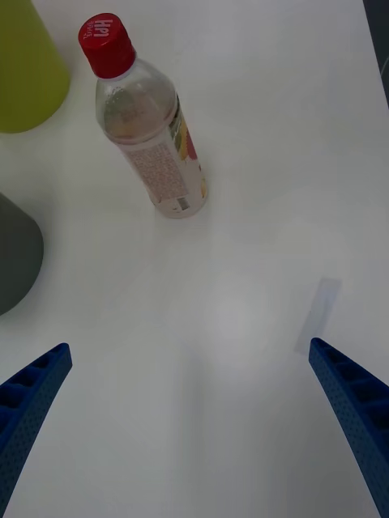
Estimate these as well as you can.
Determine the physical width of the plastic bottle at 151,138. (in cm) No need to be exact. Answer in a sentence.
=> Width-wise, the plastic bottle at 151,138 comes in at 6 cm.
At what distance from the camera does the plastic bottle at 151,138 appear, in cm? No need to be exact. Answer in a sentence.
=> The distance from the camera to the plastic bottle at 151,138 is 25 cm.
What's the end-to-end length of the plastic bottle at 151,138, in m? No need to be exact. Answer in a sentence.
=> Measured end to end, the plastic bottle at 151,138 is approximately 0.20 m.
